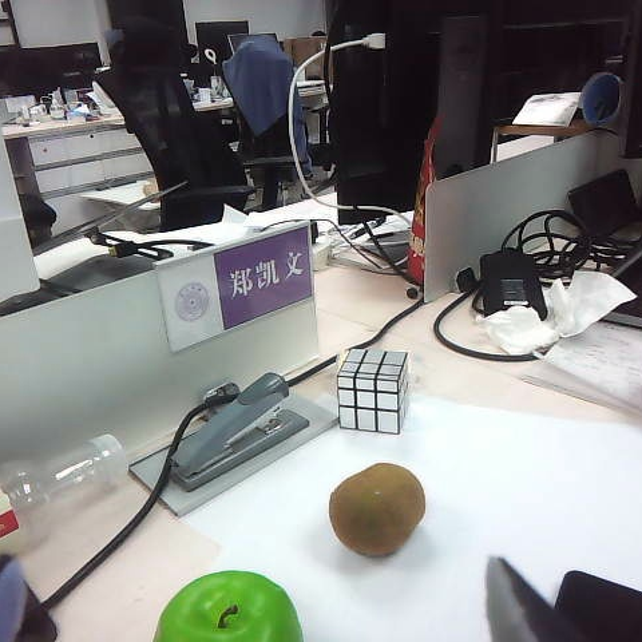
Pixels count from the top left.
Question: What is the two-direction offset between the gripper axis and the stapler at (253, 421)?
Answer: The gripper should go 4.3 cm left and 25.7 cm down.

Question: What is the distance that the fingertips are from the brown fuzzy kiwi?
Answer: I estimate 33.0 cm.

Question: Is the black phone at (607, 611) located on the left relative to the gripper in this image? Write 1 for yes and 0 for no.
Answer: 0

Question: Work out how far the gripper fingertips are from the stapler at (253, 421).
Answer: 44.5 cm in a straight line.

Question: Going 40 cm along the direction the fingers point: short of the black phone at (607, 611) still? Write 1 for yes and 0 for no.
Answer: 0

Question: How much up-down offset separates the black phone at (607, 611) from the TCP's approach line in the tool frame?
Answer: Around 24.8 cm down, I think.

